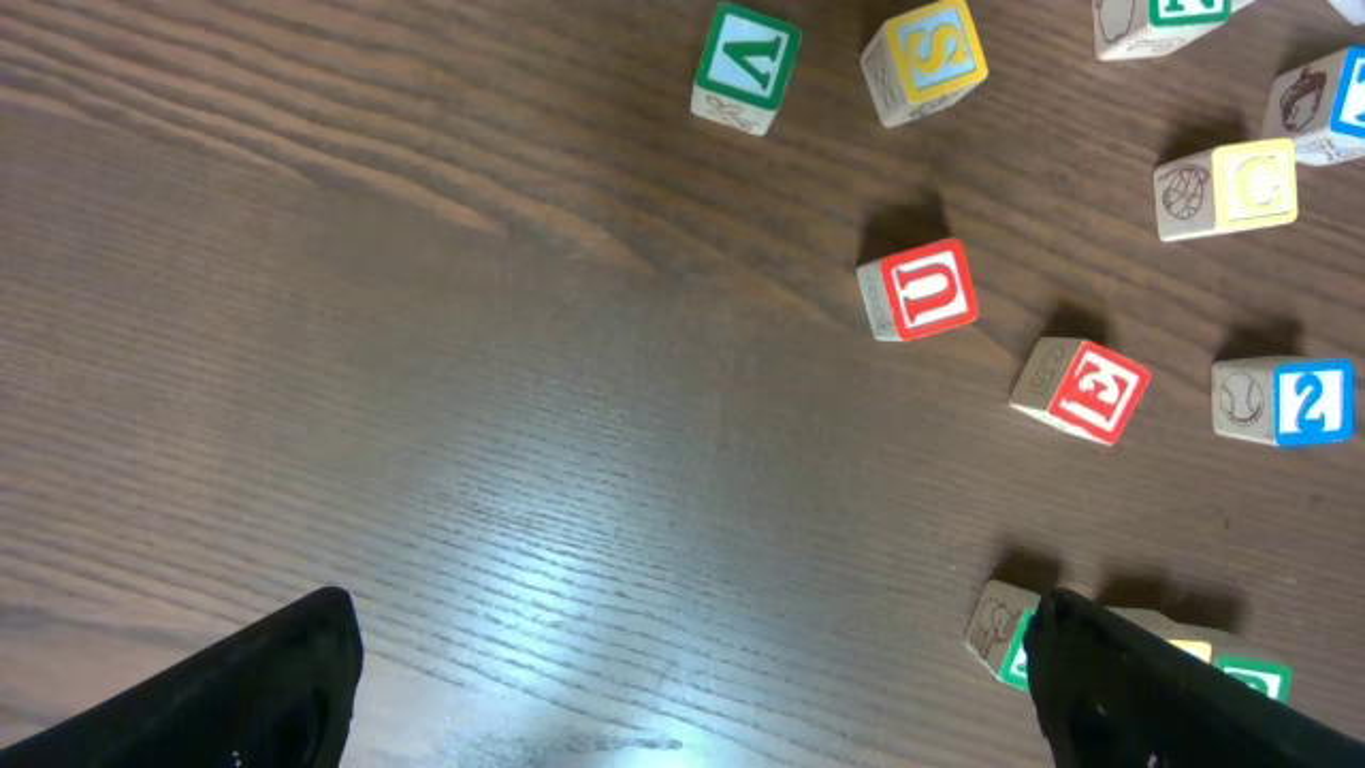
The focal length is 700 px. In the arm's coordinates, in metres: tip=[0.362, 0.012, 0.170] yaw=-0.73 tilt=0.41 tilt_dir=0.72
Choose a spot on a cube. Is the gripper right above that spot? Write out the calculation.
Cube: at (756, 41)
Where the gripper would land: (661, 446)
Error right in the image ≈ 0.030 m
Error up in the image ≈ 0.142 m
Image right, in the arm's axes = (cos(yaw), sin(yaw)) = (cos(-0.73), sin(-0.73)) = (0.745, -0.667)
Image up, in the arm's axes = (-sin(yaw), cos(yaw)) = (0.667, 0.745)
Move = error right * image right + error up * image up = 0.030 * (0.745, -0.667) + 0.142 * (0.667, 0.745) = (0.117, 0.086) m
Target = tip + move = (0.362, 0.012) + (0.117, 0.086) = (0.479, 0.098) m
Length of the move = sqrt(0.117^2 + 0.086^2) = 0.145 m
Lined up (within 0.02 m)? 0.145 >= 0.02, so no
